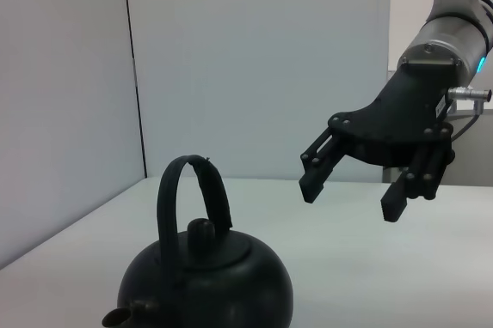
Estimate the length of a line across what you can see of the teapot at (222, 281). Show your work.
Real size ≈ 12.1 cm
Opposite edges: (143, 249), (291, 310)
Size in the image = sqrt((291 - 143)^2 + (310 - 249)^2) = 160 px
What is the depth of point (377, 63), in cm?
75.4
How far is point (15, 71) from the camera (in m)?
0.60
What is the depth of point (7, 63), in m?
0.59
